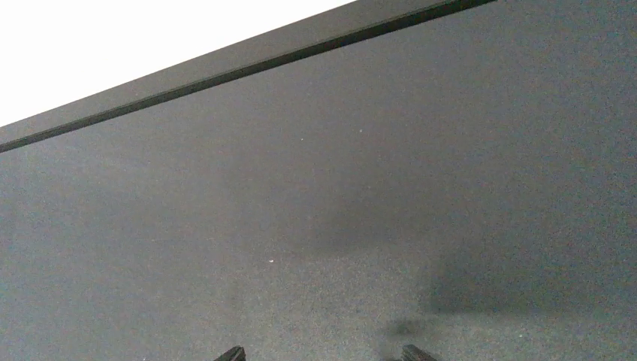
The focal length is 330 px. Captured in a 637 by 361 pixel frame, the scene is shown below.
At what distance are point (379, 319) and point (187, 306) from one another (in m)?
0.101

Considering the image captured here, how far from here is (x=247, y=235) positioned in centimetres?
16.6

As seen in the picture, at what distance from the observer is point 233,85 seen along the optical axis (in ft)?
0.631

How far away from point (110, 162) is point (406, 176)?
0.194 meters

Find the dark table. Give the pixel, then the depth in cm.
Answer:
[315,188], 15.8 cm

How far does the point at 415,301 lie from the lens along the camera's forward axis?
13.1 cm

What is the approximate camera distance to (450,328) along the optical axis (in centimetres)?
12.4

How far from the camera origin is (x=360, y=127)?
0.515 ft

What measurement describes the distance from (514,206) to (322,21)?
0.134m

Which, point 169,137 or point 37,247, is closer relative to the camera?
point 169,137

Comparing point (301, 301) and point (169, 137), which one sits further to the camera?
point (169, 137)

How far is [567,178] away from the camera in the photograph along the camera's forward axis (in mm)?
121

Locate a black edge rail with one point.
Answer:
(248, 69)

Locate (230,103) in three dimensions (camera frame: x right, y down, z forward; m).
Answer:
(-0.050, -0.046, 0.190)

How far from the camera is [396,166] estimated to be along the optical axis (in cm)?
14.6

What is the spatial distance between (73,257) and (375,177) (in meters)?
0.203

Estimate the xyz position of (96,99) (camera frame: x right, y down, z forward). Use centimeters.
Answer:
(-16.3, -6.1, 24.0)

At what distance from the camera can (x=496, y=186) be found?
0.129m

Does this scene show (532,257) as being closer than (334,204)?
Yes
